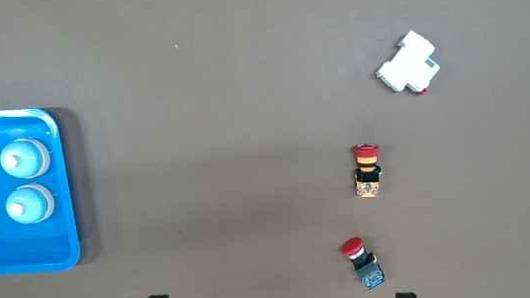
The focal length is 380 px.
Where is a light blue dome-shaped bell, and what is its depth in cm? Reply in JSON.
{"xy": [25, 158], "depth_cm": 58.3}
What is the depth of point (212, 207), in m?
0.620
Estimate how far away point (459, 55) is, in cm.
56.4
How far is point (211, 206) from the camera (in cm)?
61.9
